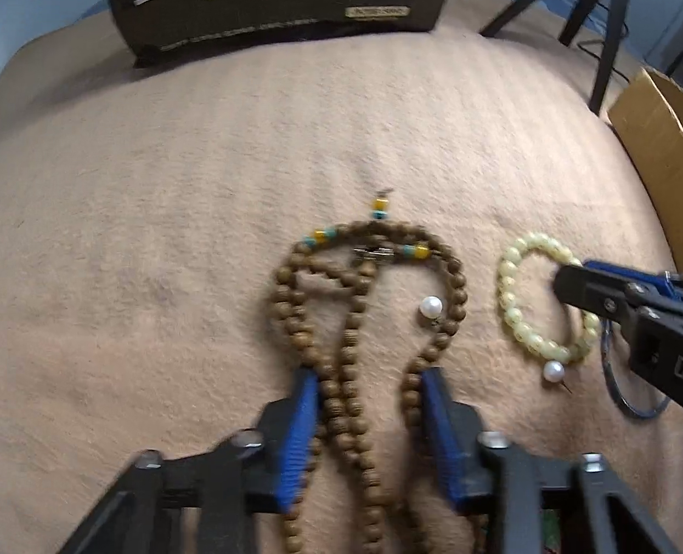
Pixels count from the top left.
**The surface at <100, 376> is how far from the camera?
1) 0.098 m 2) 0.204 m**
1) 0.098 m

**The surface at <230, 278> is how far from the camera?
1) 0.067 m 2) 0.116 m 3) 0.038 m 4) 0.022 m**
2) 0.116 m

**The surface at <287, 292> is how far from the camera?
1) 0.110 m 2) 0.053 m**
1) 0.110 m

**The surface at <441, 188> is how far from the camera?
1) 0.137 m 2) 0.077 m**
1) 0.137 m

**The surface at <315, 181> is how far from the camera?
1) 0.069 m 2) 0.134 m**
2) 0.134 m

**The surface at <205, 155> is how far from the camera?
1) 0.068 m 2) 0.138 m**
2) 0.138 m

